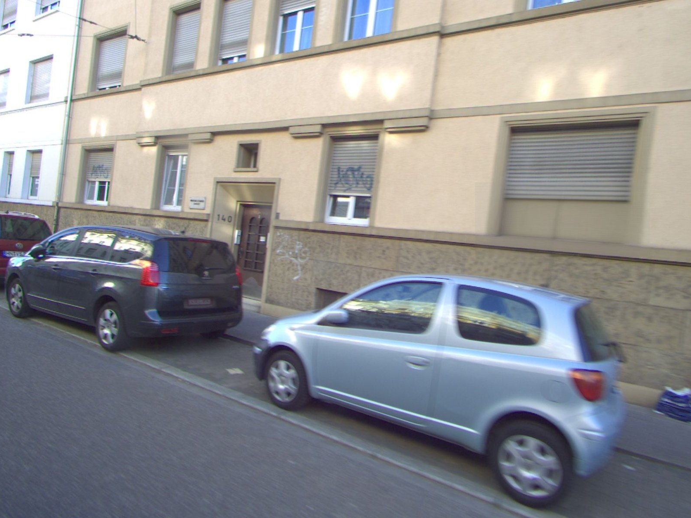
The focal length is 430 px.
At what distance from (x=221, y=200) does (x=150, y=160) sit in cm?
311

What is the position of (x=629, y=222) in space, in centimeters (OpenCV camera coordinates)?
(395, -49, 569)

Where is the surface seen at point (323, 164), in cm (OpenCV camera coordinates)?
(-44, -186, 882)

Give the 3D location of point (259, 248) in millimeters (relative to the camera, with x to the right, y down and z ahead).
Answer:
(-2088, -246, 10567)

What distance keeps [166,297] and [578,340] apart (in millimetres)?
4759

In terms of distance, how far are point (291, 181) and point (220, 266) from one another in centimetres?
347

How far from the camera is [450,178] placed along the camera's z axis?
7225 millimetres

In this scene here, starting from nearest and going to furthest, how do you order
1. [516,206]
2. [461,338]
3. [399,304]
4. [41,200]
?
1. [461,338]
2. [399,304]
3. [516,206]
4. [41,200]

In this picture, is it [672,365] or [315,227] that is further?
[315,227]

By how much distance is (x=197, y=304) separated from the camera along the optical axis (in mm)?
5919

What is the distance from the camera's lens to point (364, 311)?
13.0 ft

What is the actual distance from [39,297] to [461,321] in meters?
6.46

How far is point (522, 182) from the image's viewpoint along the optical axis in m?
6.71

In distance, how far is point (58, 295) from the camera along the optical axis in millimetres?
6437

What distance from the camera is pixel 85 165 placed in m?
14.6

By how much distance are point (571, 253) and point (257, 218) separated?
23.5ft

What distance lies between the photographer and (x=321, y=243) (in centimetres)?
862

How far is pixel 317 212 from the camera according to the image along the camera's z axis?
8802 mm

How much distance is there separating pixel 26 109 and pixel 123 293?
15.8 m

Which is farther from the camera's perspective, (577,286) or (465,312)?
(577,286)

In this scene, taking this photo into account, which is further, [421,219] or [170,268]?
[421,219]

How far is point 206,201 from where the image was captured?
10.8m

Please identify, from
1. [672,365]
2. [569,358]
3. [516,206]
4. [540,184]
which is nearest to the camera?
[569,358]
